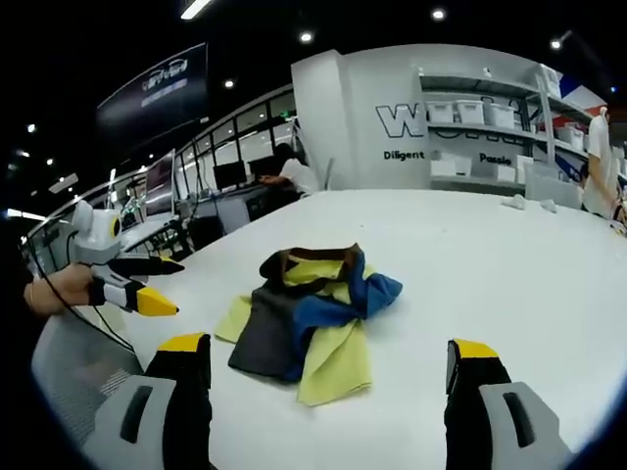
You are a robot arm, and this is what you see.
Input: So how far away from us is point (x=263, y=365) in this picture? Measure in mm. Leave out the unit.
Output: 194
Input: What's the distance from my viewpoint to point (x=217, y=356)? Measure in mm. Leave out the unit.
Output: 218
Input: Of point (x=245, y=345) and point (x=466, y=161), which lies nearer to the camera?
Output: point (x=245, y=345)
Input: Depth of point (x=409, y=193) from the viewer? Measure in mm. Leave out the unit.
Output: 937
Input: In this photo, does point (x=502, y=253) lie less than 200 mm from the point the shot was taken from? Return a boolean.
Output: False
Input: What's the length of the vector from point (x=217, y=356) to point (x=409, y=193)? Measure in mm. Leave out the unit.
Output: 993
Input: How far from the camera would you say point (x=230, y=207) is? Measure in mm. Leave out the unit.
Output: 2200
